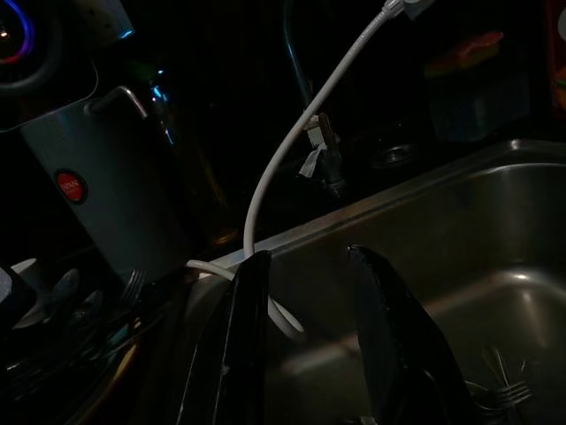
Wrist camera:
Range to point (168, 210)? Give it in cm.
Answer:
50.0 centimeters.
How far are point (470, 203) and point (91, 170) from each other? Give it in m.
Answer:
0.512 meters.
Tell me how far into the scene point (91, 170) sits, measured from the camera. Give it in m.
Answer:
0.430 meters.
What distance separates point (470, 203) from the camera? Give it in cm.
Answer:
51.9 centimeters.
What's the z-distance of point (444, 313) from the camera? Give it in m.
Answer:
0.536 meters.
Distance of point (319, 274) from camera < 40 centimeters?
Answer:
No.
